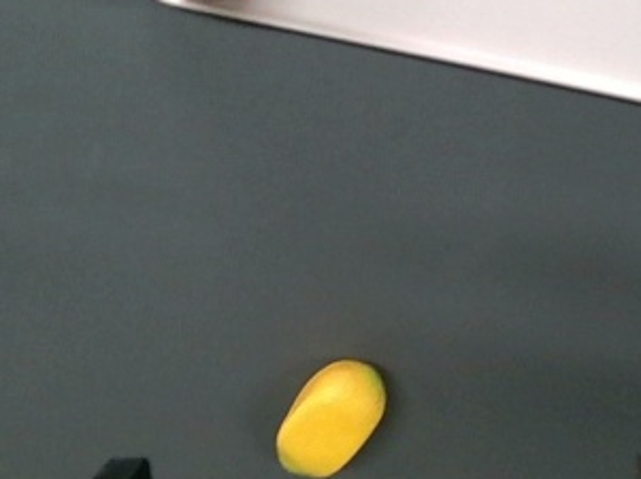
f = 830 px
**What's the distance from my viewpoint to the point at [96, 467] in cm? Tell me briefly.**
The scene depth at the point at [96, 467] is 59.6cm.

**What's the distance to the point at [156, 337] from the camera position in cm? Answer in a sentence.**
The distance from the camera to the point at [156, 337] is 56.2cm.

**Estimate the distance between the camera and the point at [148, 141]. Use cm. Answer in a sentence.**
In camera coordinates, the point at [148, 141] has a depth of 52.8cm.

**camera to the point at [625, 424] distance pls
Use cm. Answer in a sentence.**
Along the camera's viewing axis, the point at [625, 424] is 51.3cm out.

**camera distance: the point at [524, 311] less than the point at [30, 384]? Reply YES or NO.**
YES

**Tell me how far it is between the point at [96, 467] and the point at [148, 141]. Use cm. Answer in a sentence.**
The Euclidean distance from the point at [96, 467] to the point at [148, 141] measures 22.8cm.

